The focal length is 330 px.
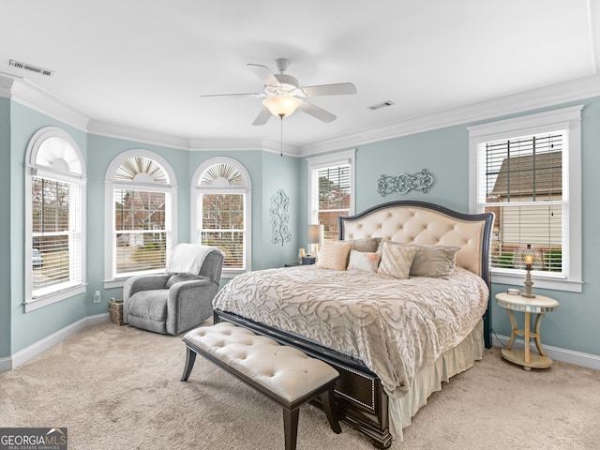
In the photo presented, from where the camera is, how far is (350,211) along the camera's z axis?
17.2ft

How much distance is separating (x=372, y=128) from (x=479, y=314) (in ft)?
9.42

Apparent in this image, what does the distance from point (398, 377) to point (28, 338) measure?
3.71 m

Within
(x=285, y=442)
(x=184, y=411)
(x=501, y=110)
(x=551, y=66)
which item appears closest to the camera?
(x=285, y=442)

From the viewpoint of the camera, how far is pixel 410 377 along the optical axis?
2.11m

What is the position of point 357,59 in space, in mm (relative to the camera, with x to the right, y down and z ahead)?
(492, -1411, 2801)

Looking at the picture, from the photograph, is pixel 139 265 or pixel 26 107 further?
pixel 139 265

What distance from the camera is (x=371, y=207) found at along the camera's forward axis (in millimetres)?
4836

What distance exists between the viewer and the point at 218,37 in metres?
2.46

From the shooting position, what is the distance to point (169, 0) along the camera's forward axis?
2.05 meters

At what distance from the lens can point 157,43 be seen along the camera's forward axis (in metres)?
2.55

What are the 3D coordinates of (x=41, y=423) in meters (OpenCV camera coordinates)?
(-1.80, 1.38, 2.29)

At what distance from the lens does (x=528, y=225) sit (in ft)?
11.9

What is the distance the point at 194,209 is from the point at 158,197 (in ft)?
1.90

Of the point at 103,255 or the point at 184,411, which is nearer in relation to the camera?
the point at 184,411

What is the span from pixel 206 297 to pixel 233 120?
244 centimetres

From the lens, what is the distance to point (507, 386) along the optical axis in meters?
2.79

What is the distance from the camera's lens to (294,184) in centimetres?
604

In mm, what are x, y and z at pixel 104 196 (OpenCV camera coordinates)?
(-2776, -406, 4664)

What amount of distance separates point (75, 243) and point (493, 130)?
5.39 m

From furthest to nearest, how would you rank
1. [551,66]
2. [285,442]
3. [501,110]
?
[501,110], [551,66], [285,442]

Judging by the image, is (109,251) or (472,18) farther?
(109,251)

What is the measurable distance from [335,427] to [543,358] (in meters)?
2.36
